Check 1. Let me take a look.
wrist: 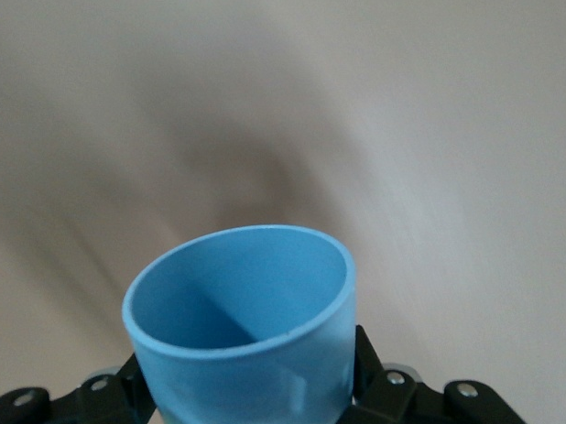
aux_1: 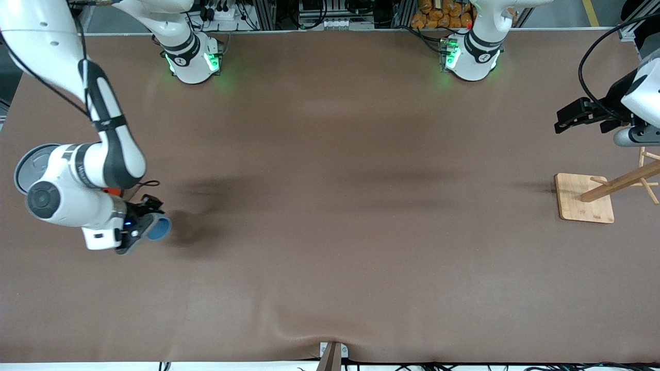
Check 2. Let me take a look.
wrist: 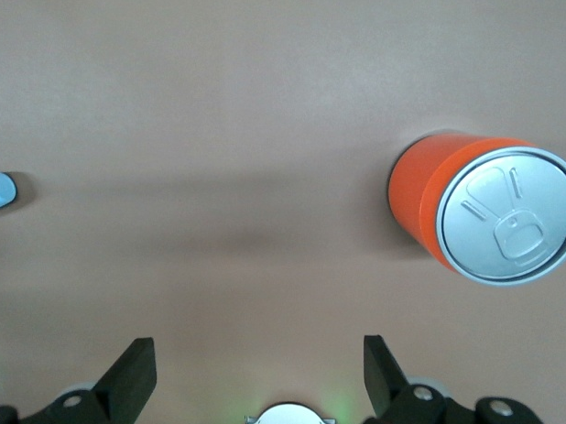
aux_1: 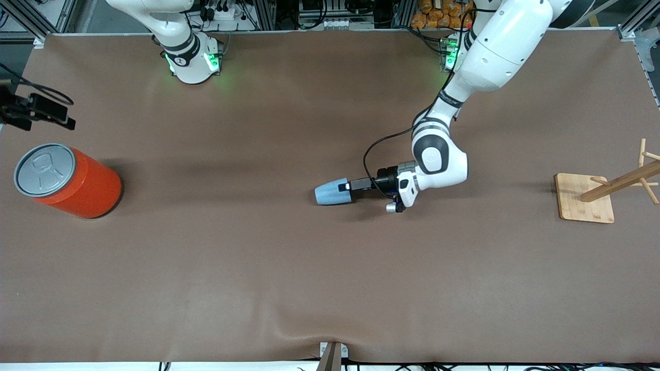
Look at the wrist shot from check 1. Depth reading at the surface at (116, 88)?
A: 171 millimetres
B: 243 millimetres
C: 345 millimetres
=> B
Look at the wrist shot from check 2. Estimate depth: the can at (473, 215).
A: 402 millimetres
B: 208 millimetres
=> A
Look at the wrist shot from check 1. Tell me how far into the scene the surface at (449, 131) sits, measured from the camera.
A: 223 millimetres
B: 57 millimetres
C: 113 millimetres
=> A
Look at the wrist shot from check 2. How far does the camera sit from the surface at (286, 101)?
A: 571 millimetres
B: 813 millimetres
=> A
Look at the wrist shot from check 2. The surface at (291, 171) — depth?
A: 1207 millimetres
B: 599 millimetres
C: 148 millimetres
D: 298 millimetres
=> B
